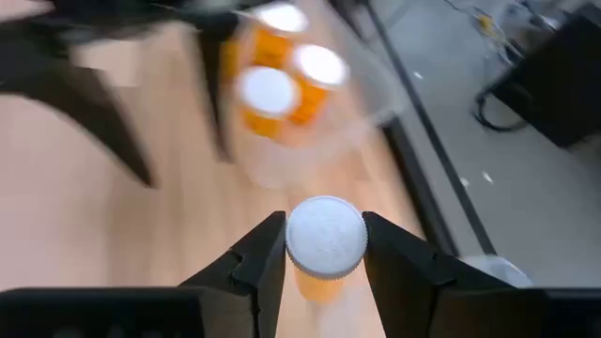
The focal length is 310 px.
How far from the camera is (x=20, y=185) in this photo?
0.22 meters

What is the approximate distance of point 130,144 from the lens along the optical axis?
0.16 metres

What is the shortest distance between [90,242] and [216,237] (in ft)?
0.28

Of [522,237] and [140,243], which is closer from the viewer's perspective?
[140,243]

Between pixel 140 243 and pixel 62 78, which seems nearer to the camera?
pixel 62 78

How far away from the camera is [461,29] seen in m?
2.17

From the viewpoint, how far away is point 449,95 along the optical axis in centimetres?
175.4

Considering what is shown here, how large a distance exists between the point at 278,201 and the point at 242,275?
0.679 ft

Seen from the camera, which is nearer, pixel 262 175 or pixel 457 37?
pixel 262 175

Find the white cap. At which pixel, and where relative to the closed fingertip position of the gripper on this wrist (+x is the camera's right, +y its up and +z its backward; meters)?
(326, 235), offset (-0.002, -0.001, 0.018)

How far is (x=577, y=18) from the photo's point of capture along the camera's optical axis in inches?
55.97

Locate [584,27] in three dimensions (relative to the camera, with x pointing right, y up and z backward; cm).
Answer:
(136.1, 67.6, -144.1)

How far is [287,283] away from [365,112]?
21.1 cm

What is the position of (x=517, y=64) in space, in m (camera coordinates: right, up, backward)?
(1.215, 0.584, -1.669)

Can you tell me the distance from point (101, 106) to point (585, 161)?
2.46m

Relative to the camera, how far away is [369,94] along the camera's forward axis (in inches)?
14.37

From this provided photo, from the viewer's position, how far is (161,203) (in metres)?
0.24

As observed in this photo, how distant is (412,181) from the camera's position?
0.31 meters
